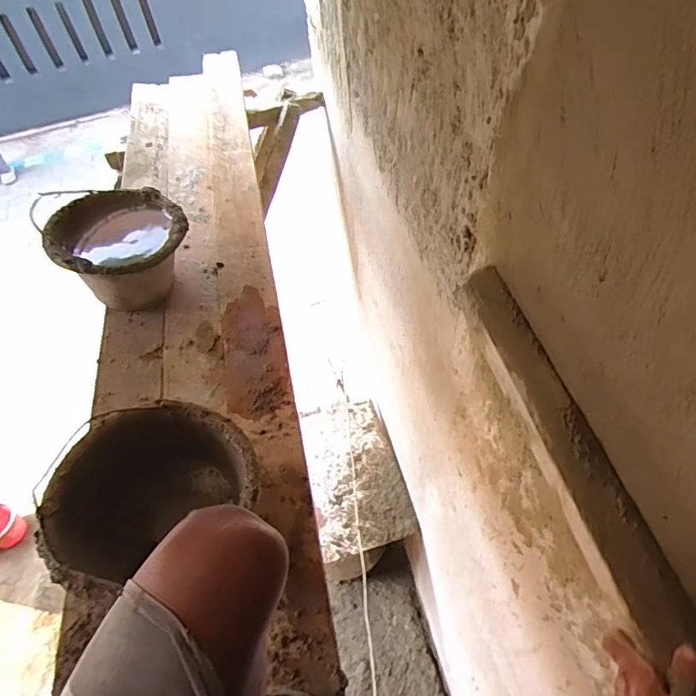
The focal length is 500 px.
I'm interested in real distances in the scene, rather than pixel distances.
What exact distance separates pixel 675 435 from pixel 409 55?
2.427 ft

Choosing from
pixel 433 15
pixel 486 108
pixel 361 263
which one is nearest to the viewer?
pixel 486 108

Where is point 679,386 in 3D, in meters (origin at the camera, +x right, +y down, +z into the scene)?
(0.265, 0.031, 0.397)

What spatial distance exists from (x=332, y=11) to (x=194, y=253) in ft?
2.434

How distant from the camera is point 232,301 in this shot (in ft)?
3.358

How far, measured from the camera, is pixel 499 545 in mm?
978

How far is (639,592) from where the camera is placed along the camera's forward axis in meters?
0.452

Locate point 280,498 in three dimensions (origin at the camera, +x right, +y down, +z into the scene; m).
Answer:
(-0.105, 0.233, 0.770)

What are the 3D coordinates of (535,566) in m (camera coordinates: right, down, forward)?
(0.304, 0.353, 0.803)

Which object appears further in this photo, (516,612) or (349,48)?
(349,48)

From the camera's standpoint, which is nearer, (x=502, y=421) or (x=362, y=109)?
(x=502, y=421)

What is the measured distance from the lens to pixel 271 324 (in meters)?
0.985

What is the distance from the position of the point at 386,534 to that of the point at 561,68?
1.724 metres

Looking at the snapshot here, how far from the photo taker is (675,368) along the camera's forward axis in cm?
39.6

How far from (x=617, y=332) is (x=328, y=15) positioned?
1.290 meters

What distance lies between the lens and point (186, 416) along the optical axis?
0.691 m

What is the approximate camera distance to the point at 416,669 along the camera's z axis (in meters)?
2.251

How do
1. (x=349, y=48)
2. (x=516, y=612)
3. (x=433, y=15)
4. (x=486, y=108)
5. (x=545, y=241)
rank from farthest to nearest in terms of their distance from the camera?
(x=349, y=48) → (x=516, y=612) → (x=433, y=15) → (x=486, y=108) → (x=545, y=241)

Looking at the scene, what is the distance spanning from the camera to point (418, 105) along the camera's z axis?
85.4 centimetres

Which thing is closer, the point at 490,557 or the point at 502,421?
the point at 502,421

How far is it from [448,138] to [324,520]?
1.511 meters

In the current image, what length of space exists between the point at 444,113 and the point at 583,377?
472mm

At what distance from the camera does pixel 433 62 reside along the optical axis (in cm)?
75.5
